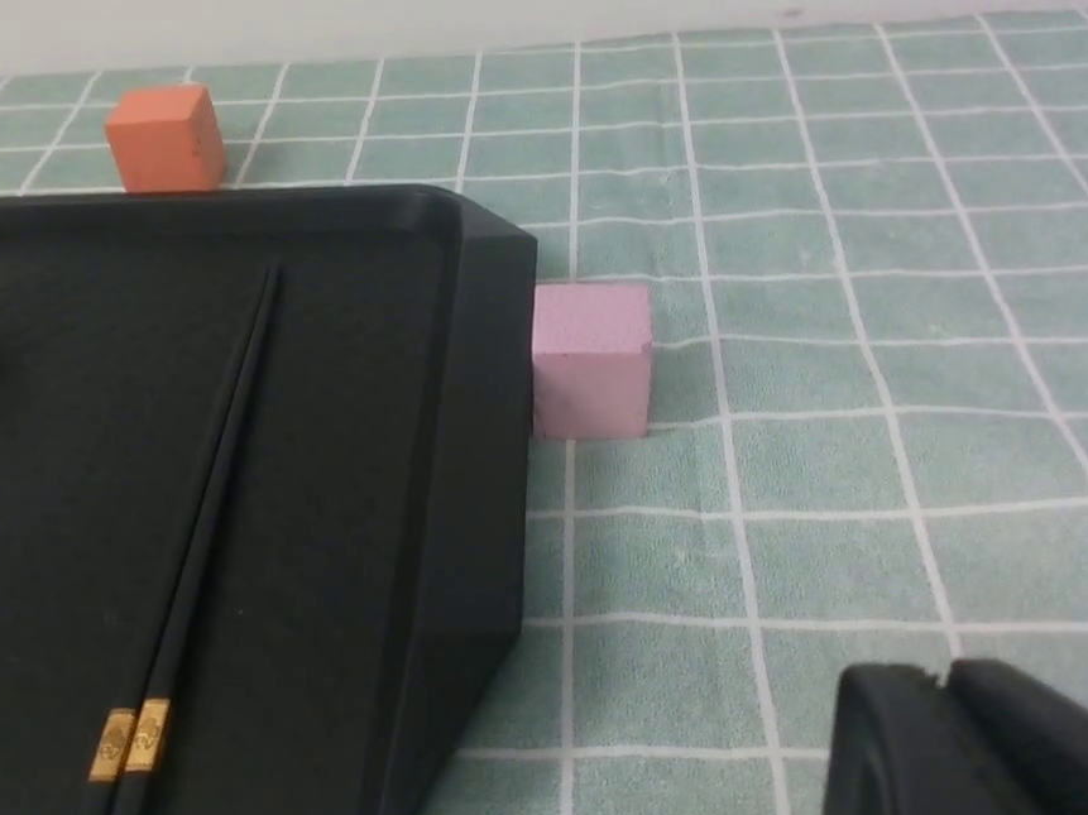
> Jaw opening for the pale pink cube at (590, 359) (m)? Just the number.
0.034
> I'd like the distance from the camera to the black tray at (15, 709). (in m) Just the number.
0.295
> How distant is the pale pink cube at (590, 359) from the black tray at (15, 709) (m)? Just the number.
0.182
